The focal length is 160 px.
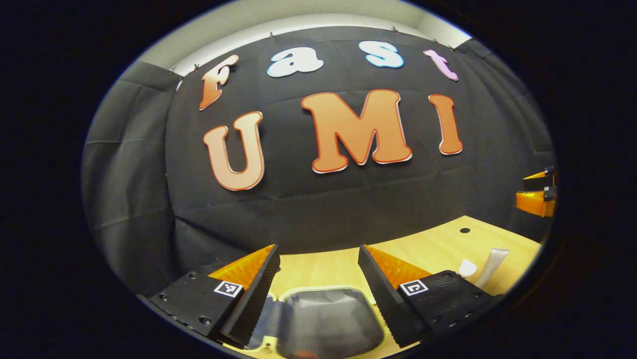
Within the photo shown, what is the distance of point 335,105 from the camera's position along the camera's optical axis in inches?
20.70

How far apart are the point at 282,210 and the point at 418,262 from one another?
58.5cm

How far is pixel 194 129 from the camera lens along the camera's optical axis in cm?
55.5

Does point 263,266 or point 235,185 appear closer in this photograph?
point 263,266

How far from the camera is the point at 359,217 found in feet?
2.00

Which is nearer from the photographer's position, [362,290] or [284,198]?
[362,290]

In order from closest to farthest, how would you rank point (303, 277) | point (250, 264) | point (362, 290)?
1. point (250, 264)
2. point (362, 290)
3. point (303, 277)

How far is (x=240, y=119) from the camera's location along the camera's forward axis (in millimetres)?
548

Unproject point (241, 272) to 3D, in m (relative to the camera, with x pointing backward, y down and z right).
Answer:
(-0.088, 0.074, -0.055)

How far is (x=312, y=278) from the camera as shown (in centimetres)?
49.2

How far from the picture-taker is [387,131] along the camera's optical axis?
0.54 meters

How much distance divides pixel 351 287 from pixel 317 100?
0.70 meters

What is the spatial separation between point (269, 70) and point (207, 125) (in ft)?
1.30

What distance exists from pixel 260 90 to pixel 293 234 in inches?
27.88

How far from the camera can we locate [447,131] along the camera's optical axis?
525mm

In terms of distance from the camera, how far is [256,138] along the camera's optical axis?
560 mm

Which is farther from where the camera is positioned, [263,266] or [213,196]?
[213,196]

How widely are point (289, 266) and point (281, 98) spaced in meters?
0.79

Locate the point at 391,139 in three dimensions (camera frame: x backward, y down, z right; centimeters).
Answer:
(-54.0, -18.2, 28.1)

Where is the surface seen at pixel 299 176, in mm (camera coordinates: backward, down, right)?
(-590, -23, -68)

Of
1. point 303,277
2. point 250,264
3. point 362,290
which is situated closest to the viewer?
point 250,264

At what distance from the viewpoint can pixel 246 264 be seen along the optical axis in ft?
0.34

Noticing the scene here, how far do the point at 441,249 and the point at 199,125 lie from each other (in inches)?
48.09
